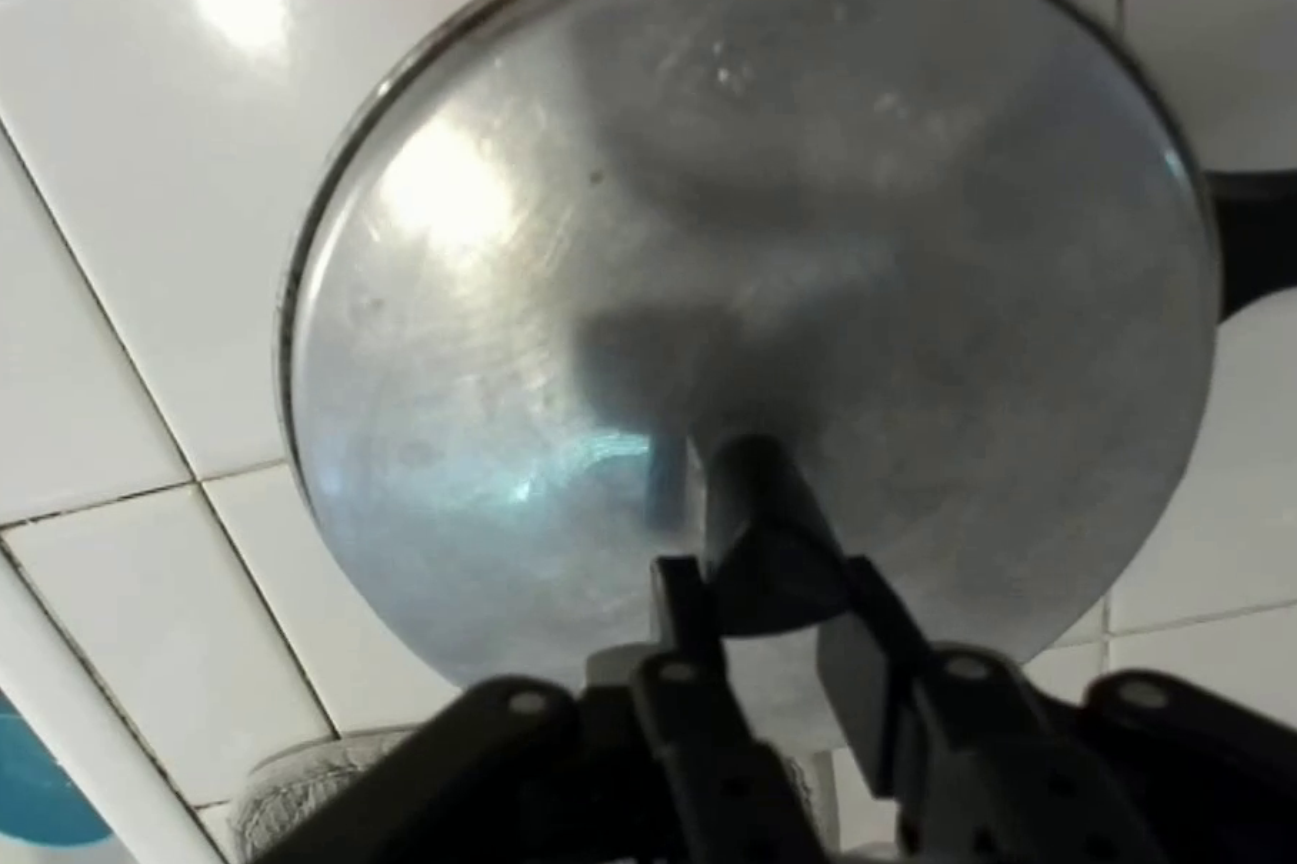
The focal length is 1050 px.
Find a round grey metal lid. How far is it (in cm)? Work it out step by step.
Position in the image: (793, 209)
Edge pixels: (284, 332), (1213, 332)
Size in the image = 1213 − 284 = 929 px
Actual size ≈ 14.6 cm
Depth = focal length × actual size / size in the image = 1050 × 14.6 / 929 = 16.5 cm
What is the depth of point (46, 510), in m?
0.27
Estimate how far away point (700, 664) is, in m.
0.13
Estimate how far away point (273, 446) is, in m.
0.26
